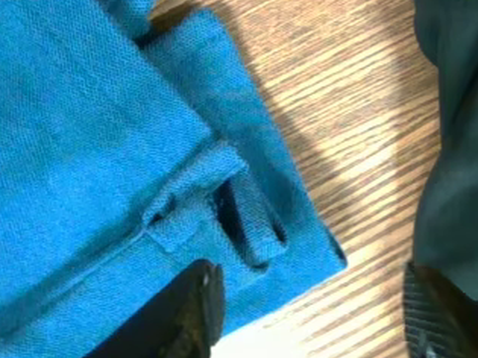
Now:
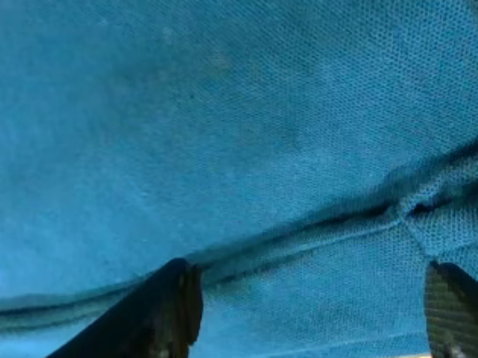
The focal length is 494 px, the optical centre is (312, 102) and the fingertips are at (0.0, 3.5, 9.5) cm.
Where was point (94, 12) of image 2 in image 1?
out of view
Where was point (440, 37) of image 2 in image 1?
[133, 85]
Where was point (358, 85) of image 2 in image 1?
[84, 131]
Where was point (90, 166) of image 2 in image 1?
out of view
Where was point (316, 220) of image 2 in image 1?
[85, 254]
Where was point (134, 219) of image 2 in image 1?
out of view
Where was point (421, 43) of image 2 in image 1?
[119, 91]
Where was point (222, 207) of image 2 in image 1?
out of view
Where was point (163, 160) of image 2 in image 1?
out of view
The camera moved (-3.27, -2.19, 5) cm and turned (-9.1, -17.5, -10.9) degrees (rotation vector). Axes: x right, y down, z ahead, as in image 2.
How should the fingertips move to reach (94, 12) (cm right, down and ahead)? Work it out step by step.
Same point in image 1: out of view, so can't triangulate
Depth by eye ≈ 14.8 cm
Right of the camera = (x − centre x) × depth / focal length = (94 − 312) × 14.8 / 494 = -6.5 cm
Down from the camera = (y − centre y) × depth / focal length = (12 − 102) × 14.8 / 494 = -2.7 cm
Offset = (right, down, depth) − fingertips = (-6.5, -2.7, 14.8) − (0.0, 3.5, 9.5) = (-6.5, -6.2, 5.3) cm
Between the fingers? no
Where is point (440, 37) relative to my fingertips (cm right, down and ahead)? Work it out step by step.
Same point in image 1: (133, 85)
Lens distortion: small
With the camera's turn undone = (133, 85) rotated by (9.1, 17.5, 10.9) degrees = (302, -10)
Disparity in x = 302 − 440 = -138 px
Pixels from centre = 302 − 312 = -10 px
Depth = (focal length × move right − pixels from centre × move ahead) / disparity = (494 × (-3.27) − (-10) × 5) / (-138) = (-1615.38 − (-50)) / (-138) = -1565.38 / (-138) = 11.3 cm
Right of the camera = (x − centre x) × depth / focal length = (440 − 312) × 11.3 / 494 = 2.9 cm
Down from the camera = (y − centre y) × depth / focal length = (37 − 102) × 11.3 / 494 = -1.5 cm
Offset = (right, down, depth) − fingertips = (2.9, -1.5, 11.3) − (0.0, 3.5, 9.5) = (2.9, -5.0, 1.8) cm
Between the fingers? no
